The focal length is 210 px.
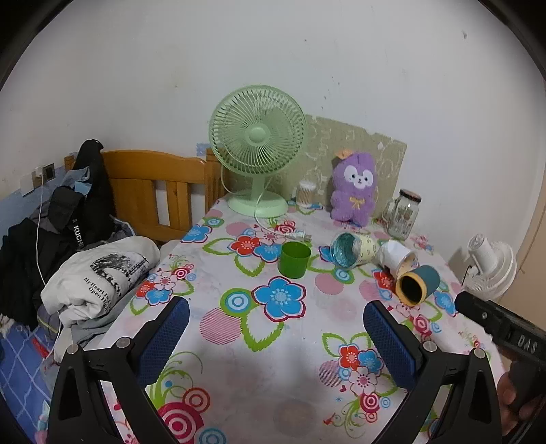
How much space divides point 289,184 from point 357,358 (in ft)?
1.817

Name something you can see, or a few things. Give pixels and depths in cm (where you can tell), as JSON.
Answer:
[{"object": "white fan", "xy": [491, 266]}, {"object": "glass jar", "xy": [403, 213]}, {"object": "green desk fan", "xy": [258, 150], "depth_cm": 42.3}, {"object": "purple plush toy", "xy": [355, 188], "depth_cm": 55.1}, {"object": "flowered tablecloth", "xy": [273, 376], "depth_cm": 20.5}, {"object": "green cup", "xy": [294, 260], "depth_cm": 33.8}]

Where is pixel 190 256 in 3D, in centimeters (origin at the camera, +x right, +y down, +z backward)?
(-15.8, 3.3, -36.9)

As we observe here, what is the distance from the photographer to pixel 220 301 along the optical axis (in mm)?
293

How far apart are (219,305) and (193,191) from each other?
1.753ft

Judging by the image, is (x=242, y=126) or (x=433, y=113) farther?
(x=433, y=113)

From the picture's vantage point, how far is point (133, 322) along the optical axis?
0.733ft

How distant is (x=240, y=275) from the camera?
348mm

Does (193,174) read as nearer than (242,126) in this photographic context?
No

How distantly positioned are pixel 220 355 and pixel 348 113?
2.204 feet

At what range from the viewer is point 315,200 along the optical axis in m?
0.684

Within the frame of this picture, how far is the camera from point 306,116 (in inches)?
21.84

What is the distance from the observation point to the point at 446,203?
0.610 meters

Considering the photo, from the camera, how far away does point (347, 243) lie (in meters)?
0.397

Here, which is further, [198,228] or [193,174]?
[193,174]

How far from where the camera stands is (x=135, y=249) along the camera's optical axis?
51.7 centimetres

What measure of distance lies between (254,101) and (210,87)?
0.966ft

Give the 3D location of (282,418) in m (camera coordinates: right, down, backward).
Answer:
(0.007, 0.187, -0.159)
